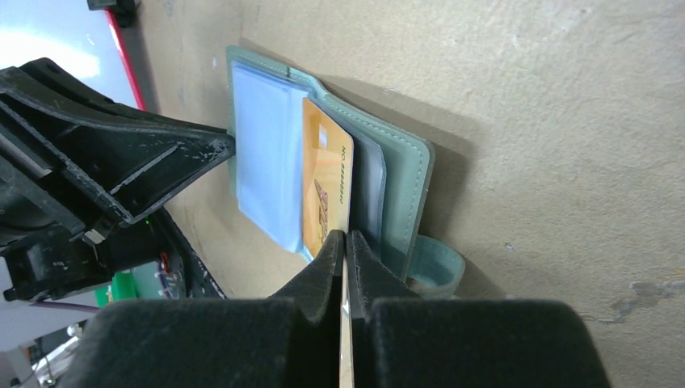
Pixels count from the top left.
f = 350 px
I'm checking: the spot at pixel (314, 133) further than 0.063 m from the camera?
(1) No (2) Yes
2
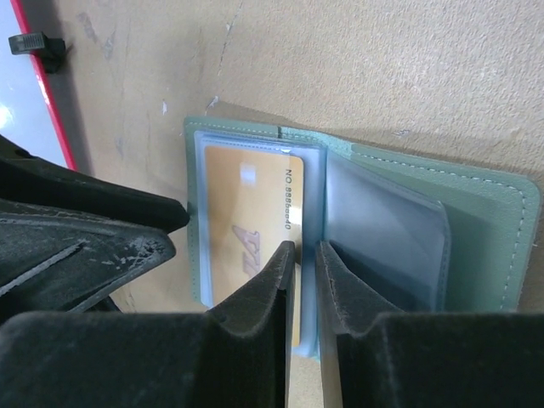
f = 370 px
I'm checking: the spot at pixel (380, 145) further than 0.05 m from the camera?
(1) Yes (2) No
1
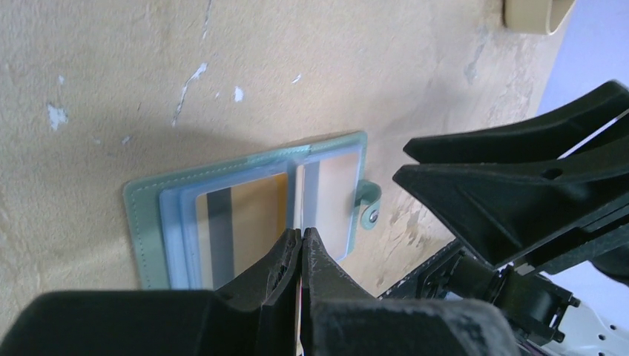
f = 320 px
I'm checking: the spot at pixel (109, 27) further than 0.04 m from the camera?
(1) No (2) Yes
2
